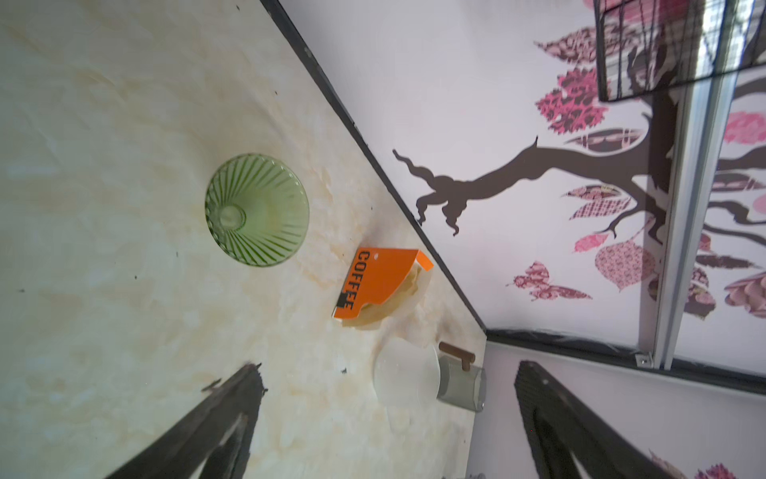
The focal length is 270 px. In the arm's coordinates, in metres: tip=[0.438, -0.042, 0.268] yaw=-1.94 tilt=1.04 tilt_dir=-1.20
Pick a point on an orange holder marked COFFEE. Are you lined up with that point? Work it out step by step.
Orange holder marked COFFEE: pixel (380, 282)
Going straight down, the gripper lands at: (172, 315)
Gap right in the picture: about 0.219 m
Gap up in the picture: about 0.024 m
Picture right, in the arm's axes = (cos(yaw), sin(yaw)) = (cos(-1.94), sin(-1.94)) = (-0.361, -0.933)
Picture up, in the arm's axes = (-sin(yaw), cos(yaw)) = (0.933, -0.361)
Move = gap right * picture right + gap up * picture up = 0.219 * (-0.361, -0.933) + 0.024 * (0.933, -0.361) = (-0.057, -0.213) m
Target = tip + move = (0.438, -0.042) + (-0.057, -0.213) = (0.381, -0.255) m
Length of the move = sqrt((-0.057)^2 + (-0.213)^2) = 0.220 m
Lined up (within 0.02 m)? 0.220 >= 0.02, so no
